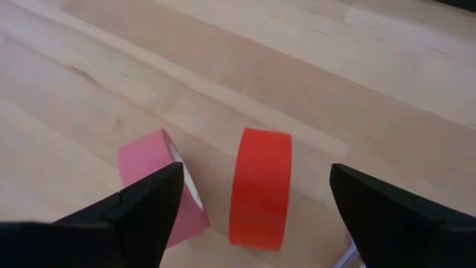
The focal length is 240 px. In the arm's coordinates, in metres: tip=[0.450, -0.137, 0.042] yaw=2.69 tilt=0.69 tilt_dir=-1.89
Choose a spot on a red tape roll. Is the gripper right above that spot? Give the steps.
Red tape roll: at (259, 185)
Spot straight below the gripper: (260, 175)
Offset right in the image ≈ 0.000 m
Offset up in the image ≈ -0.005 m
Image right, in the arm's axes = (cos(yaw), sin(yaw)) = (cos(2.69), sin(2.69)) = (-0.900, 0.436)
Image up, in the arm's axes = (-sin(yaw), cos(yaw)) = (-0.436, -0.900)
Move = offset right · image right + offset up · image up = 0.000 · (-0.900, 0.436) + (-0.005) · (-0.436, -0.900) = (0.002, 0.005) m
Goal = tip + move = (0.450, -0.137) + (0.002, 0.005) = (0.452, -0.132) m
Length of the move = √(0.002² + 0.005²) = 0.005 m
Lined up (within 0.02 m)? 0.005 < 0.02, so yes
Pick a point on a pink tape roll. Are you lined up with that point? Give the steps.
Pink tape roll: at (144, 157)
Spot straight below the gripper: (260, 175)
Offset right in the image ≈ -0.054 m
Offset up in the image ≈ 0.009 m
Image right, in the arm's axes = (cos(yaw), sin(yaw)) = (cos(2.69), sin(2.69)) = (-0.900, 0.436)
Image up, in the arm's axes = (-sin(yaw), cos(yaw)) = (-0.436, -0.900)
Move = offset right · image right + offset up · image up = -0.054 · (-0.900, 0.436) + 0.009 · (-0.436, -0.900) = (0.045, -0.032) m
Goal = tip + move = (0.450, -0.137) + (0.045, -0.032) = (0.495, -0.169) m
Length of the move = √(0.045² + (-0.032)²) = 0.055 m
Lined up (within 0.02 m)? 0.055 ≥ 0.02, so no
